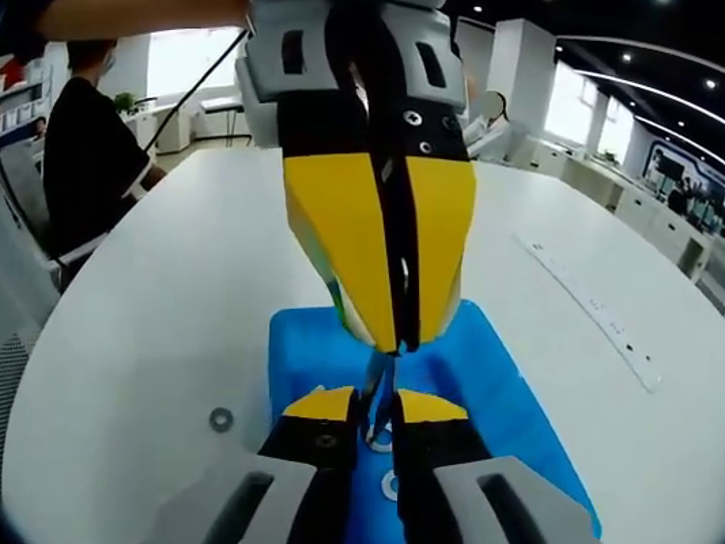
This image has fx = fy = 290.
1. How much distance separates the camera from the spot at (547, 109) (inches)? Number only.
123.9
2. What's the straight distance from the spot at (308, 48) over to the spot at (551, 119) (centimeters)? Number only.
531.5
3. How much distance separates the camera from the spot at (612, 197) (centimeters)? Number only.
206.9
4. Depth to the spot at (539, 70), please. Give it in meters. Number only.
2.748
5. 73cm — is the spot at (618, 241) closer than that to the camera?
yes
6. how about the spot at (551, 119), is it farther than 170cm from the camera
yes
